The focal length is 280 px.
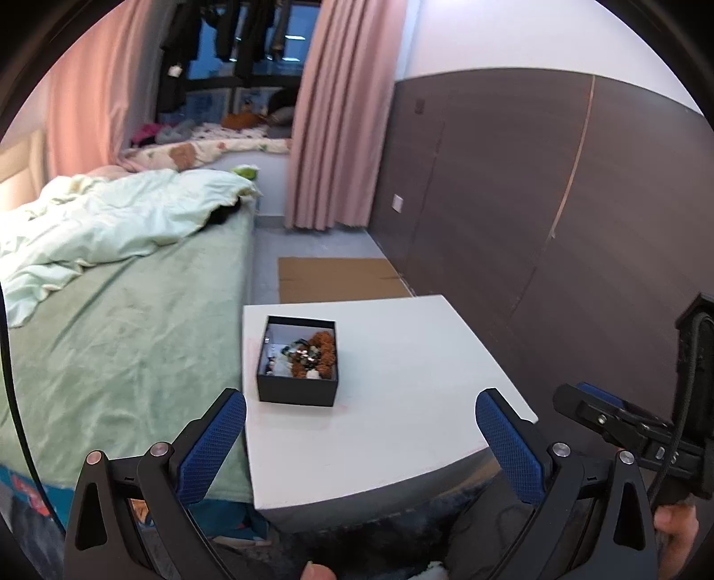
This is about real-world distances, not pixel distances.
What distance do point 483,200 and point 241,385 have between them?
97.1 centimetres

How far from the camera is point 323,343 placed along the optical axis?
0.379 metres

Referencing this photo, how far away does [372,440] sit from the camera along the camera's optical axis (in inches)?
12.79

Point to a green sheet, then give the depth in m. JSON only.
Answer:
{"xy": [125, 321], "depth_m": 0.382}

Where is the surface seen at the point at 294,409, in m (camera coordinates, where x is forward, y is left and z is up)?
(0.342, 0.085, -0.131)

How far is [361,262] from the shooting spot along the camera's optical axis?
1632 millimetres

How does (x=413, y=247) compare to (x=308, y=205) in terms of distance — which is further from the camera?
(x=308, y=205)

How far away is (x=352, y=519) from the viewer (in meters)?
0.437

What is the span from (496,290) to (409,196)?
0.793 meters

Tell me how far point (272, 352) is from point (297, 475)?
0.193 m

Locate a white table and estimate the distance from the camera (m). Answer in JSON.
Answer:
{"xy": [401, 379], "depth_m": 0.415}

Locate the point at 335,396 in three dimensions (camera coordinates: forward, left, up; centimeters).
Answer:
(34.4, 3.0, -11.1)

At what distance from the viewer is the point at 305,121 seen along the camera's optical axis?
4.385 ft

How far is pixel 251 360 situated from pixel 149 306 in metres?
0.270

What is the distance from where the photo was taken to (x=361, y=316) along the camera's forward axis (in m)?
0.527

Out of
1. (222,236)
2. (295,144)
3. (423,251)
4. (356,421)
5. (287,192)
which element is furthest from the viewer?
(287,192)

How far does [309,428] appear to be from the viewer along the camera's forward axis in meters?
0.325

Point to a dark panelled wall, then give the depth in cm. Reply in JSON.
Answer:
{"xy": [535, 200], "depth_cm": 66.7}

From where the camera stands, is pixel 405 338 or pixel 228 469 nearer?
pixel 228 469

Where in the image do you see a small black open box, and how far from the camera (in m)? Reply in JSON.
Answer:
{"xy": [297, 389], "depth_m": 0.328}

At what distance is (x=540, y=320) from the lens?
69.6cm
